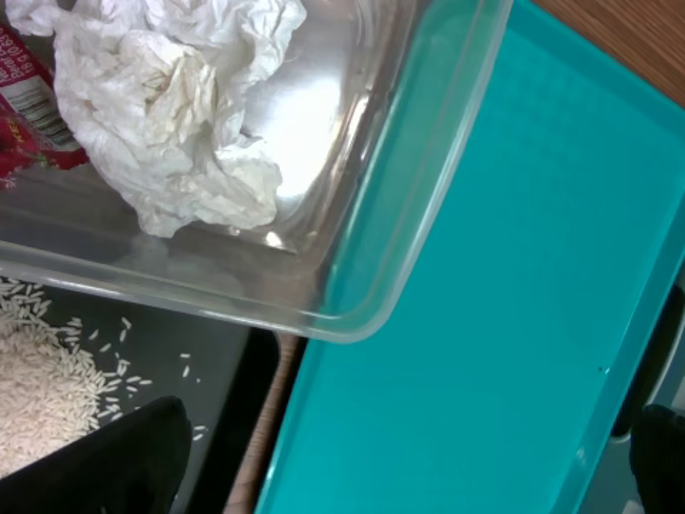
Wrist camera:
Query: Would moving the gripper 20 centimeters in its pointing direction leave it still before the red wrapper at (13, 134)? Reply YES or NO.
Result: NO
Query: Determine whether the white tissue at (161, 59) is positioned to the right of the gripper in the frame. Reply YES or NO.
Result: NO
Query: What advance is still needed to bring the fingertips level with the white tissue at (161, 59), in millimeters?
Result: 124 millimeters
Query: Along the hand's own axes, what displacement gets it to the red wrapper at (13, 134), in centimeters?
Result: left by 14.9 centimeters, then up by 3.8 centimeters, then forward by 10.3 centimeters
